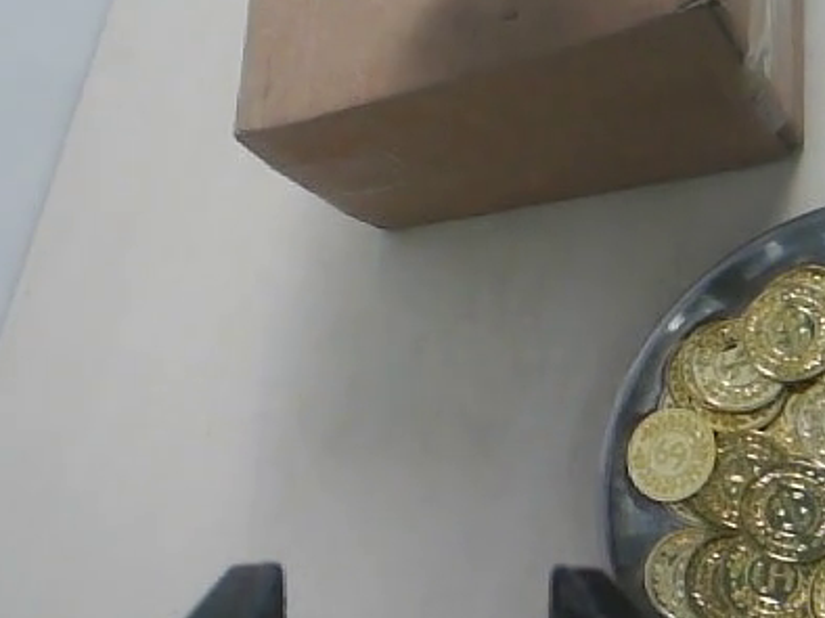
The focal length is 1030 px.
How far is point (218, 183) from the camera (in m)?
0.574
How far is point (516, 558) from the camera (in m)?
0.410
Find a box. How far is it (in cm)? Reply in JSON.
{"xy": [501, 68], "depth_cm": 34.0}
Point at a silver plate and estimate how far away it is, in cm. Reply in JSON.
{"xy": [639, 394], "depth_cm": 38.0}
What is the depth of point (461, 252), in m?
0.464
